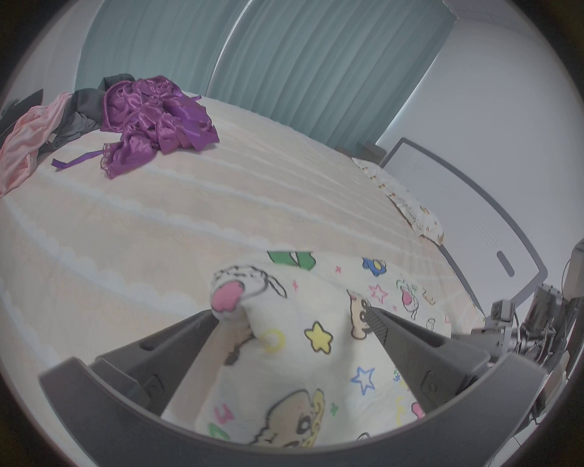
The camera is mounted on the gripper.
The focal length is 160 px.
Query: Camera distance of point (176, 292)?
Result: 9.4cm
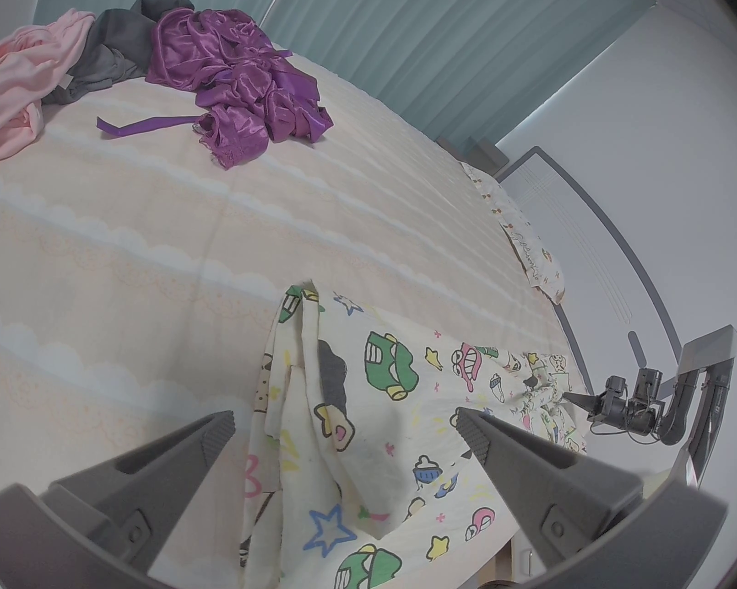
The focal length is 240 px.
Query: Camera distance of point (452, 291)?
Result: 30.5cm
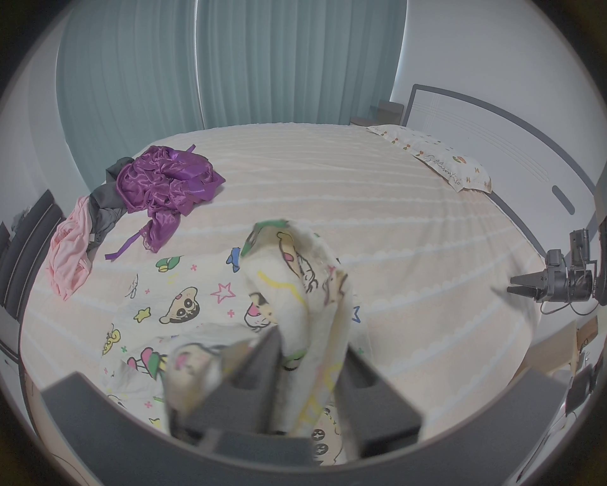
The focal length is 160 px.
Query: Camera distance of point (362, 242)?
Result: 26.1cm
